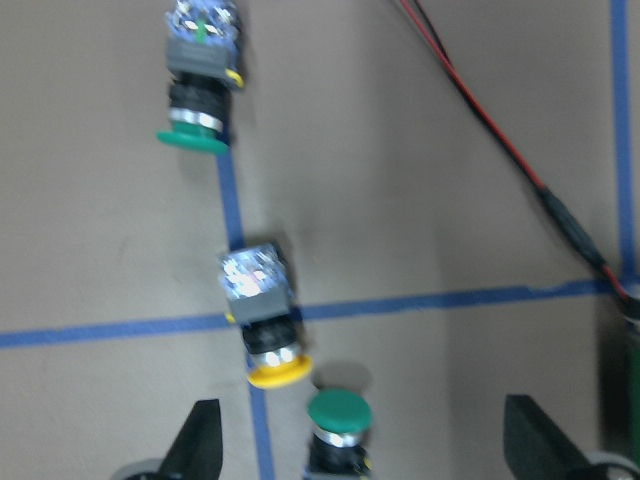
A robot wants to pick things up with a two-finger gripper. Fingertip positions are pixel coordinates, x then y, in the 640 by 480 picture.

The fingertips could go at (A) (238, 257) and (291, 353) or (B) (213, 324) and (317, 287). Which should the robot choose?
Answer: B

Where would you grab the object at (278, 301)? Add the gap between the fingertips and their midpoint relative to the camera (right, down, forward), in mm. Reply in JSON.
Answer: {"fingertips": [[216, 319], [313, 293]], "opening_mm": 60, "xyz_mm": [-35, 39, 280]}

